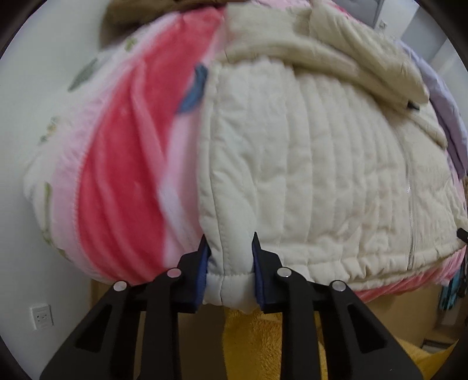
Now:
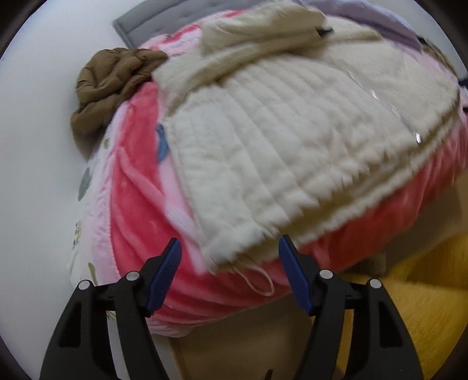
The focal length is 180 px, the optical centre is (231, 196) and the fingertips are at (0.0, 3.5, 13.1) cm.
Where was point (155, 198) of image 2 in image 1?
[152, 158]
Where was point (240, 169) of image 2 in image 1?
[269, 201]
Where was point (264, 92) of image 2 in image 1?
[337, 122]
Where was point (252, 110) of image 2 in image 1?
[318, 132]
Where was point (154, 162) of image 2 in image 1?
[172, 108]
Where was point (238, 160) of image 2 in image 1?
[272, 187]
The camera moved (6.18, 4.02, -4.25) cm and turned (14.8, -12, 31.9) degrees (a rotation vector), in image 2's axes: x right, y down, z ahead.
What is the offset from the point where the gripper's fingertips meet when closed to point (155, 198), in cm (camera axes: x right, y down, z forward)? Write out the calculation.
In image 1: (152, 158)
Lens distortion: small
Without the rotation = (152, 158) rotated by (-14.8, 12, -31.9) degrees = (197, 238)
Shift in x = 197 - 155 = 42 px
Pixels from centre = 197 - 231 = -34 px
Depth = (focal length * move right - pixels from centre * move ahead) / shift = (180 * 6.18 - (-34) * (-4.25)) / 42 = (1112.4 - 144.5) / 42 = 967.9 / 42 = 23.0 cm
Right of the camera ~ -10.3 cm
Down from the camera ~ 0.4 cm
From the fingertips = (right, down, depth) - fingertips = (-10.3, 0.4, 23.0) - (0.0, 3.5, 13.1) = (-10.3, -3.1, 9.9) cm
Would the fingertips close on that exact spot? no
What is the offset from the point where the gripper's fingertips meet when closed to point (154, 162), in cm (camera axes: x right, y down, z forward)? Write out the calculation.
In image 1: (172, 108)
Lens distortion: noticeable, but triangulation still works here
Without the rotation = (172, 108) rotated by (-14.8, 12, -31.9) degrees = (192, 190)
Shift in x = 192 - 154 = 38 px
Pixels from centre = 192 - 231 = -39 px
Depth = (focal length * move right - pixels from centre * move ahead) / shift = (180 * 6.18 - (-39) * (-4.25)) / 38 = (1112.4 - 165.75) / 38 = 946.65 / 38 = 24.9 cm
Right of the camera ~ -11.6 cm
Down from the camera ~ -5.1 cm
From the fingertips = (right, down, depth) - fingertips = (-11.6, -5.1, 24.9) - (0.0, 3.5, 13.1) = (-11.6, -8.6, 11.8) cm
Would the fingertips close on that exact spot? no
